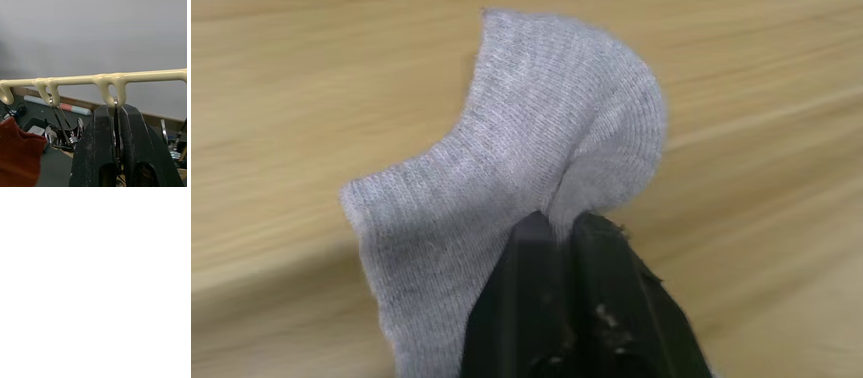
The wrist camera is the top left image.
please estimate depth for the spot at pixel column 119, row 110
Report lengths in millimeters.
88
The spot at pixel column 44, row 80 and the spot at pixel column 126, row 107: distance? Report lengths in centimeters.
5.1
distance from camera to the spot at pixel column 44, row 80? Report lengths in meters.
0.103
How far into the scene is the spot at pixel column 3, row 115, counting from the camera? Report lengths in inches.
50.0
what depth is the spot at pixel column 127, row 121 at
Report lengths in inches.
3.0
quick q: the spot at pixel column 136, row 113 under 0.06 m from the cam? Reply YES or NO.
NO
